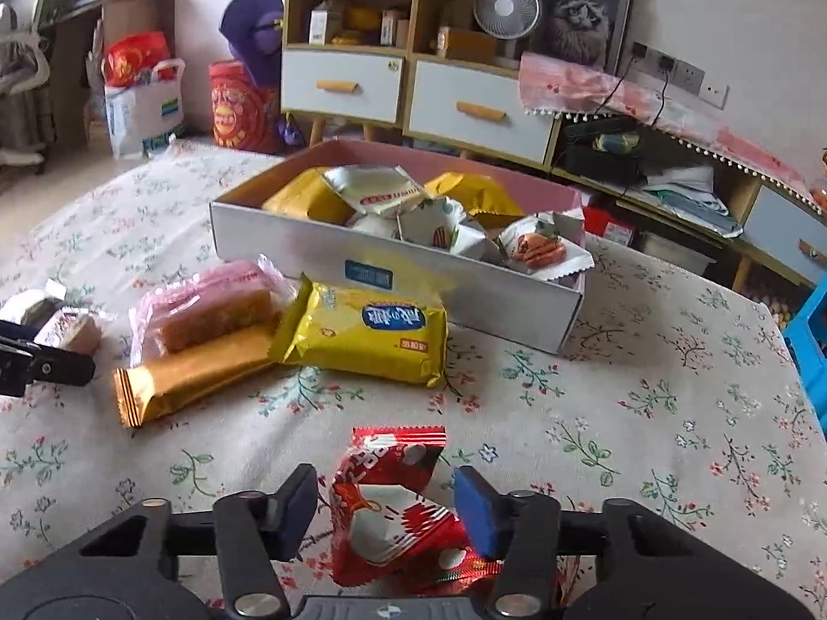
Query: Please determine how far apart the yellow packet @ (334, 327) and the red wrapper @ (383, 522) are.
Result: 4.7 inches.
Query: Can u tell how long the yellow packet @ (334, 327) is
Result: 3.4 inches.
